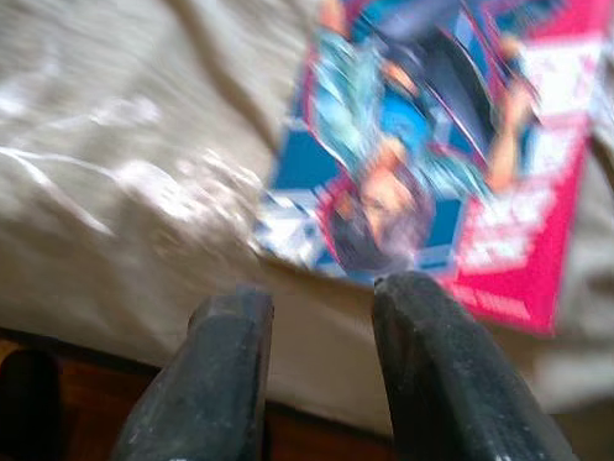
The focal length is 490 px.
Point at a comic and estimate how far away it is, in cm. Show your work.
Location: (431, 158)
Opposite edges: (293, 102), (582, 157)
Size in pixels = sqrt((582 - 293)**2 + (157 - 102)**2) = 294 px
Physical size ~ 14.6 cm
Depth = focal length * physical size / size in pixels = 490 * 14.6 / 294 = 24.3 cm
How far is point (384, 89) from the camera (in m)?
0.245
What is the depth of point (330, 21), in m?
0.247
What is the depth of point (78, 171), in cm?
24.0
